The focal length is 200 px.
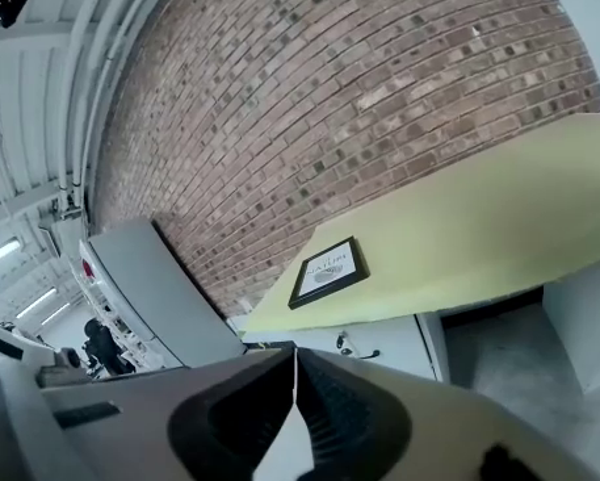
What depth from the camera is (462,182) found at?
0.432 meters

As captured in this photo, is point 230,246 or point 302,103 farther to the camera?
point 230,246

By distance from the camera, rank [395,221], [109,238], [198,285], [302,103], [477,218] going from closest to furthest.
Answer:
1. [477,218]
2. [395,221]
3. [302,103]
4. [109,238]
5. [198,285]

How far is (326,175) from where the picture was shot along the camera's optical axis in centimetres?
81.3

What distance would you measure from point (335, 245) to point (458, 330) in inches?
32.55

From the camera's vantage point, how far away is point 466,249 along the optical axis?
231mm

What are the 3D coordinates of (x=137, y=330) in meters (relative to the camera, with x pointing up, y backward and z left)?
(-0.688, -1.198, 1.276)

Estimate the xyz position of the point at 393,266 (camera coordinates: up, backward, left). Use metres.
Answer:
(-0.041, -0.306, -0.152)

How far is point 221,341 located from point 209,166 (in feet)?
4.481

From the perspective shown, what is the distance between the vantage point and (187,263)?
5.014 ft

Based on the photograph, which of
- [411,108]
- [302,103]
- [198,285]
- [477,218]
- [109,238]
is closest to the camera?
[477,218]

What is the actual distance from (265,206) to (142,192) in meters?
1.229

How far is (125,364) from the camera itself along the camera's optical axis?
1632 millimetres

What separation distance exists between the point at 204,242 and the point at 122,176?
1139mm

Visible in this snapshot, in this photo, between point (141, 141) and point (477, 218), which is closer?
point (477, 218)

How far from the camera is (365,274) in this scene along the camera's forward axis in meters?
0.317

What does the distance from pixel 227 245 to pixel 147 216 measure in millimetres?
952

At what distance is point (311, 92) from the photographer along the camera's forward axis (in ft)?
2.251

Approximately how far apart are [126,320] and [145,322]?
0.331m

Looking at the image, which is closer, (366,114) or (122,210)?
(366,114)

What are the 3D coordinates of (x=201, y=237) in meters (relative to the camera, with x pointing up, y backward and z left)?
(0.028, -1.301, 0.686)

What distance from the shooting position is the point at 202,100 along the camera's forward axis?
859 mm

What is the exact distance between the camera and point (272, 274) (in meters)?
1.185
